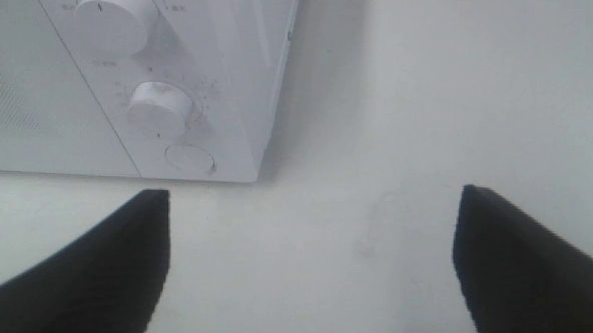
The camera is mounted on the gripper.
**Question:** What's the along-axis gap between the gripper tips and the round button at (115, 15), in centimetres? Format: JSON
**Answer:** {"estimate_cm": 14.6}

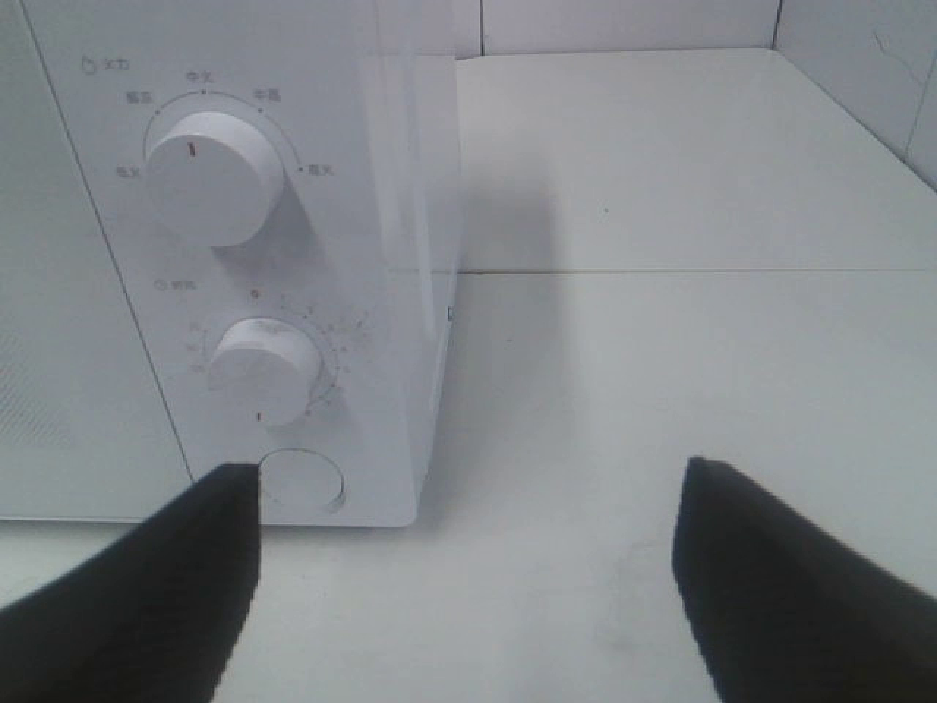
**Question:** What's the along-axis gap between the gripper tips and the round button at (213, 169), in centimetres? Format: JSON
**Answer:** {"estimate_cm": 11.3}

